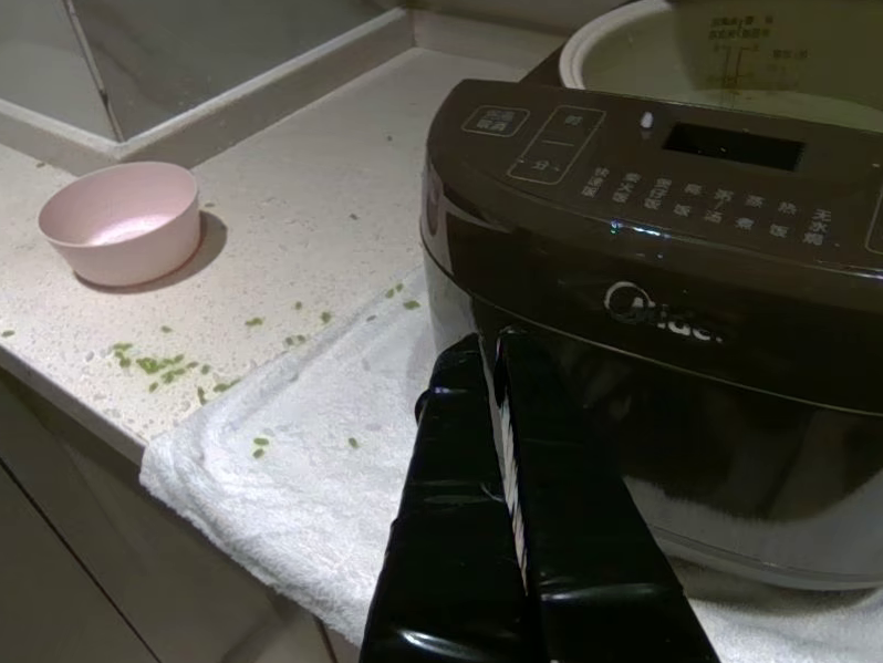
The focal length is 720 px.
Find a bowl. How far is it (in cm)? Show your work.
Position in the image: (124, 209)
Edge pixels: (44, 236), (198, 214)
Apparent span = √((198 - 44)² + (236 - 214)²) = 156 px
Real span ≈ 12.0 cm
Depth = focal length · real span / apparent span = 720 · 12.0 / 156 = 55.4 cm
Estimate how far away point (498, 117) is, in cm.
26.7
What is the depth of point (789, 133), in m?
0.234
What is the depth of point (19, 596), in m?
0.745
